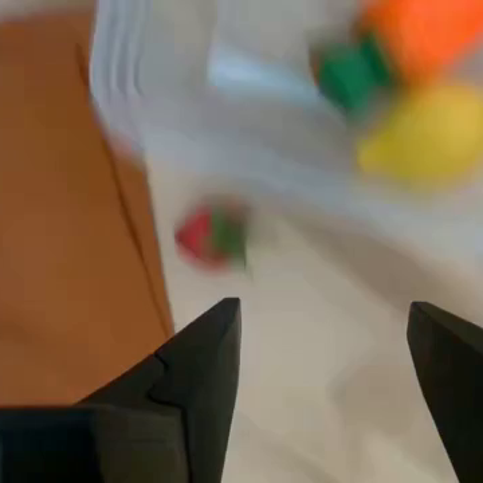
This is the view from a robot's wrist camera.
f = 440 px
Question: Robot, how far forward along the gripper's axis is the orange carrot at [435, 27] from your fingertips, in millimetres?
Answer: around 78 millimetres

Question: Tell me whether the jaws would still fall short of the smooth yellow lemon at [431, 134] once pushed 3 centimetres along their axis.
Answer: yes

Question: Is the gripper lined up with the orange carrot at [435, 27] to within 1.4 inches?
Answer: no

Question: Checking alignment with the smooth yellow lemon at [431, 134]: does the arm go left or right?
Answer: right

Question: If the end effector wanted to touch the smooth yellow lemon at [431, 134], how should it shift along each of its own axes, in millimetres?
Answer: 48 millimetres right, then 37 millimetres up, then 77 millimetres forward

